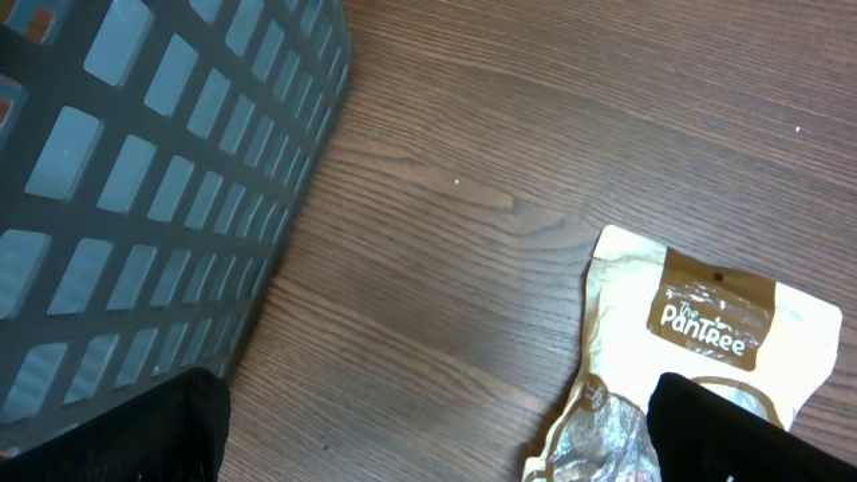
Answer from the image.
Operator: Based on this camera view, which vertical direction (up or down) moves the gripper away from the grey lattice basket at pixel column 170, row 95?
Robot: down
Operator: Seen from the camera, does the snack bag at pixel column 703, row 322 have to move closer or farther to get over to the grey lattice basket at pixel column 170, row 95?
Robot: closer
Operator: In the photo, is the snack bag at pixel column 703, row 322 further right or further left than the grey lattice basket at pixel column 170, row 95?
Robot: right
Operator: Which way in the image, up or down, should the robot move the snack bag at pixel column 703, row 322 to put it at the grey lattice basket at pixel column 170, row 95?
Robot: up
